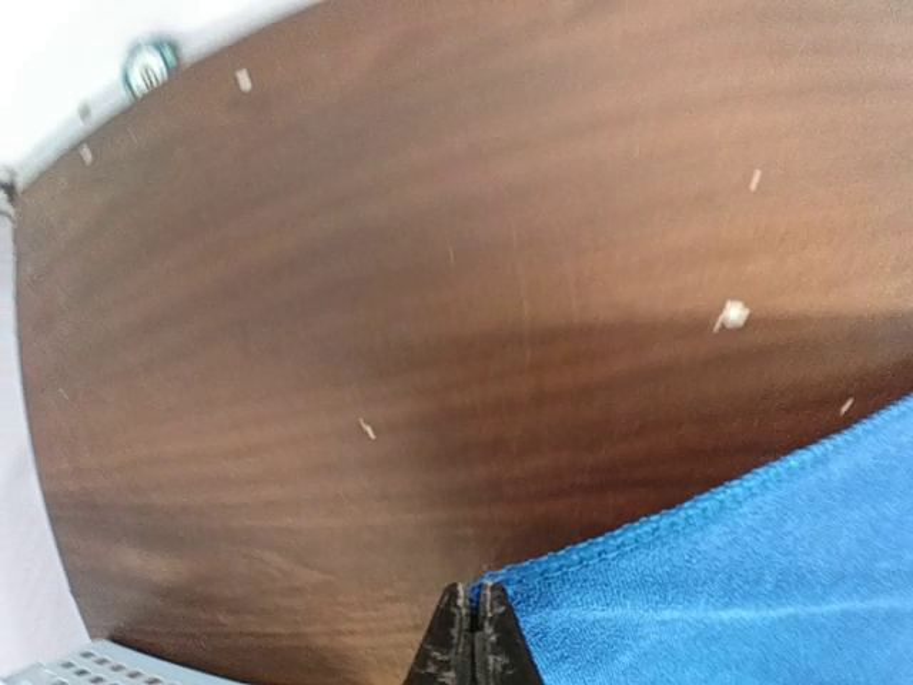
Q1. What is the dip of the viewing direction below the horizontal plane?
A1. About 78 deg.

